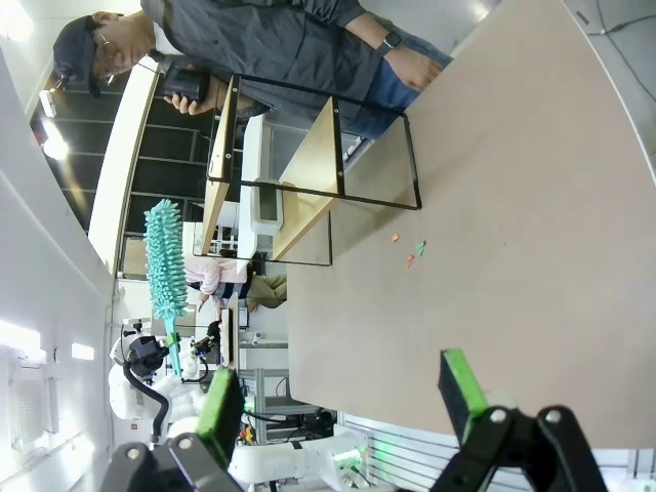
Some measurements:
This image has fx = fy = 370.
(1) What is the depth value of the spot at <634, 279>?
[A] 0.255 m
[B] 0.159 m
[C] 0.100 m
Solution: [A] 0.255 m
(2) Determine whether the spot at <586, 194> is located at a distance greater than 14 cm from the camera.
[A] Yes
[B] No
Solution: [A] Yes
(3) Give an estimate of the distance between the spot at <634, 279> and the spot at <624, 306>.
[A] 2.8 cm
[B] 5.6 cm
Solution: [A] 2.8 cm
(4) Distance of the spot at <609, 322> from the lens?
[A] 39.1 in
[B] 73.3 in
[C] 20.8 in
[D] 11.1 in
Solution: [D] 11.1 in
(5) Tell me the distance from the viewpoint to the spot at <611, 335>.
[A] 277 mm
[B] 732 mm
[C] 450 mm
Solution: [A] 277 mm
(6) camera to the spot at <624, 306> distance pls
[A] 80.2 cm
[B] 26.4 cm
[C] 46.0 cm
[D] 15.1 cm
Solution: [B] 26.4 cm
